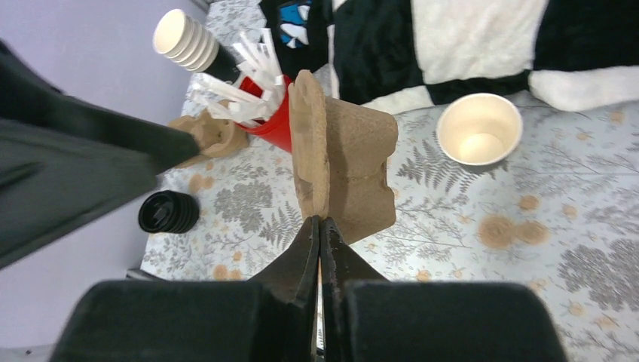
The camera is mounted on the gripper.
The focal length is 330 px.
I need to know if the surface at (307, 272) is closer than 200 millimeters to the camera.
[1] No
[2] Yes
2
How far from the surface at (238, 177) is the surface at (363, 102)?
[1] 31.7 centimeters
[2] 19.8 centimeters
1
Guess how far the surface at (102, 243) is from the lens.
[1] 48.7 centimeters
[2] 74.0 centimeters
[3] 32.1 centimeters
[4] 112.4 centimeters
2
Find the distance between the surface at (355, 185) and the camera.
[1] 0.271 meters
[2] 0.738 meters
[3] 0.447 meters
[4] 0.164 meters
4
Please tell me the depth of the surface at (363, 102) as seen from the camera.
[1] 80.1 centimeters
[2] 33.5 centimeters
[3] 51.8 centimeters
3
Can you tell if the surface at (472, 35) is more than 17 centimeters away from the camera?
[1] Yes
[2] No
1
